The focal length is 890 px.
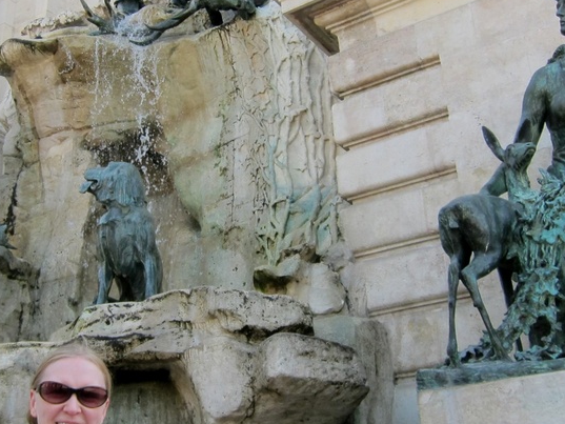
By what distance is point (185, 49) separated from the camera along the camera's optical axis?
7.96m

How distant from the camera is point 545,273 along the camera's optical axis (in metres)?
4.11

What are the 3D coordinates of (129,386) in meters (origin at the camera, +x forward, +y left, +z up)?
(4.83, 0.83, -0.95)

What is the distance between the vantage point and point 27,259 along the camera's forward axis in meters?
8.30

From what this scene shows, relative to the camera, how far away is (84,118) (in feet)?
27.9

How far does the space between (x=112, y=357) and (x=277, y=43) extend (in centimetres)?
377

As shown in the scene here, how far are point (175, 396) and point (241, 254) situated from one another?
2.41 meters

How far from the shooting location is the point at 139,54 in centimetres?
819

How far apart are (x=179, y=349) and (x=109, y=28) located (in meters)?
5.03

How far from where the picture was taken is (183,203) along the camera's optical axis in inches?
307

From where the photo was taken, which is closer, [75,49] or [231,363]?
[231,363]

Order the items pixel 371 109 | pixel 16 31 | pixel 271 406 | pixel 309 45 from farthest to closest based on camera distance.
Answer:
pixel 16 31 → pixel 309 45 → pixel 371 109 → pixel 271 406

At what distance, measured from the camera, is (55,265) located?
26.5ft

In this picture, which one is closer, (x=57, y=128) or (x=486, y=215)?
(x=486, y=215)

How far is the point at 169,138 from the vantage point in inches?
320

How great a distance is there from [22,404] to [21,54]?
463cm

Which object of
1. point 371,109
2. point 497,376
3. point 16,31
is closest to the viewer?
point 497,376

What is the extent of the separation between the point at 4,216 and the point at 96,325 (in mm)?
4445

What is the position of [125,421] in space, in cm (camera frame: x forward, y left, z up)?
(481, 85, -113)

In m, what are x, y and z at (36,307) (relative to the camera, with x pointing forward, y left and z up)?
(8.01, 2.25, -0.88)

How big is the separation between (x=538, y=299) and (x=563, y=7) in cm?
153

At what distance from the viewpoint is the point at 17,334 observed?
788 cm

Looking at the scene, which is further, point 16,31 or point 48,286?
point 16,31
